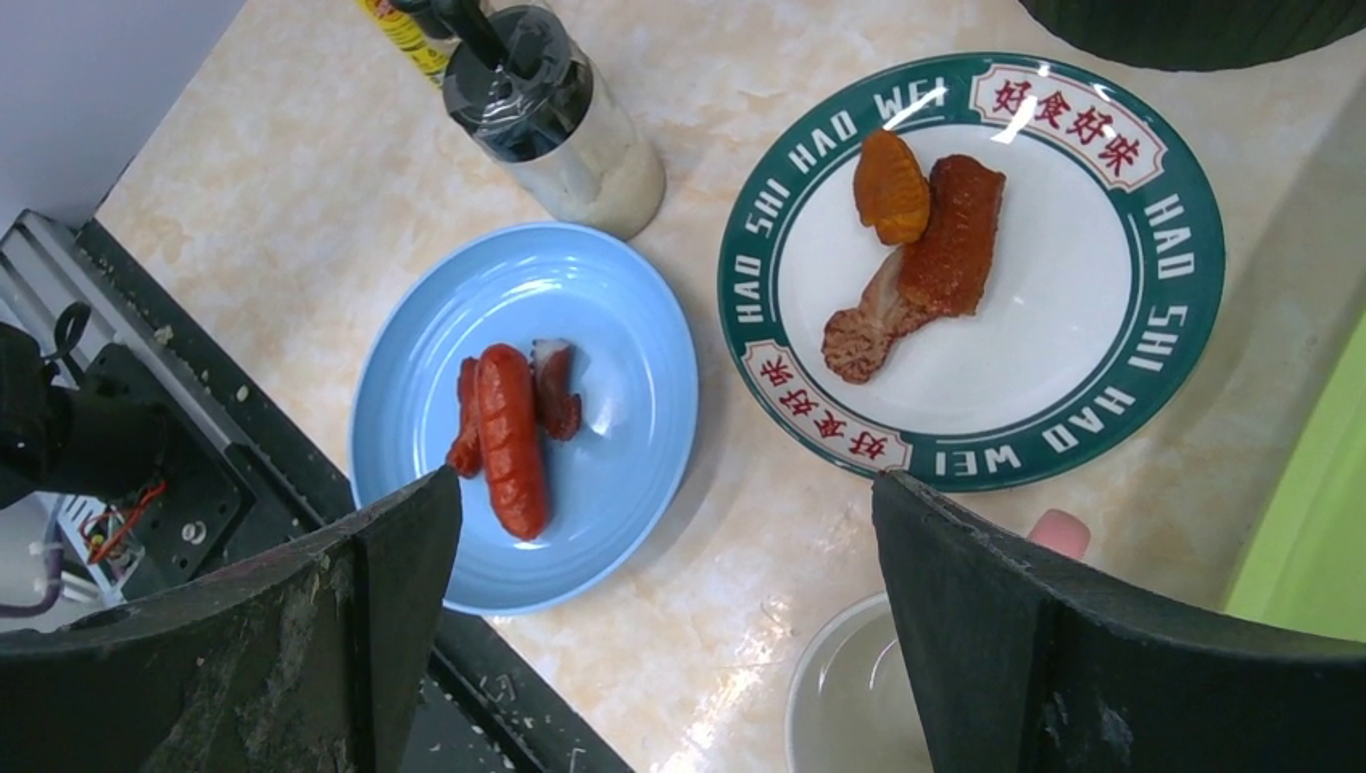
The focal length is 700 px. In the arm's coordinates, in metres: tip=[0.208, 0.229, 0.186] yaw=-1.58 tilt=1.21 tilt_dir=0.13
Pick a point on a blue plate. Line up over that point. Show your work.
Blue plate: pixel (543, 281)
Where the gripper would land: (803, 556)
Error right in the image ≈ -0.130 m
Error up in the image ≈ 0.148 m
Image right, in the arm's axes = (cos(yaw), sin(yaw)) = (cos(-1.58), sin(-1.58)) = (-0.009, -1.000)
Image up, in the arm's axes = (-sin(yaw), cos(yaw)) = (1.000, -0.009)
Move = error right × image right + error up × image up = -0.130 × (-0.009, -1.000) + 0.148 × (1.000, -0.009) = (0.149, 0.129) m
Goal = tip + move = (0.208, 0.229) + (0.149, 0.129) = (0.357, 0.358) m
Distance to move = √(0.149² + 0.129²) = 0.197 m
Lined up before the move (within 0.02 m)? 0.197 ≥ 0.02, so no
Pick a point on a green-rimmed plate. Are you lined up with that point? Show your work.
Green-rimmed plate: pixel (1012, 390)
Where the gripper would land: (803, 556)
Error right in the image ≈ 0.092 m
Error up in the image ≈ 0.064 m
Image right, in the arm's axes = (cos(yaw), sin(yaw)) = (cos(-1.58), sin(-1.58)) = (-0.009, -1.000)
Image up, in the arm's axes = (-sin(yaw), cos(yaw)) = (1.000, -0.009)
Move = error right × image right + error up × image up = 0.092 × (-0.009, -1.000) + 0.064 × (1.000, -0.009) = (0.063, -0.093) m
Goal = tip + move = (0.208, 0.229) + (0.063, -0.093) = (0.271, 0.136) m
Distance to move = √(0.063² + (-0.093)²) = 0.112 m
Lined up (within 0.02 m)? 0.112 ≥ 0.02, so no
